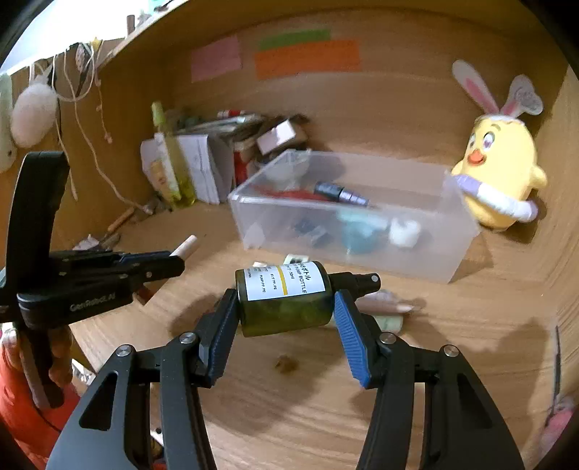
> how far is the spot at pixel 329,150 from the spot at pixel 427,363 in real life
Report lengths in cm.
42.6 cm.
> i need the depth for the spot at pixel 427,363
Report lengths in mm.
61 mm.
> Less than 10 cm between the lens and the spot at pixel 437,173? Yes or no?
No.
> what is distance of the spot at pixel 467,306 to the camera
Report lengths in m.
0.165 m.
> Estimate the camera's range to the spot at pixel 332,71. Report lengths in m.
0.316 m.
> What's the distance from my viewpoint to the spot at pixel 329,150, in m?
0.420 m.
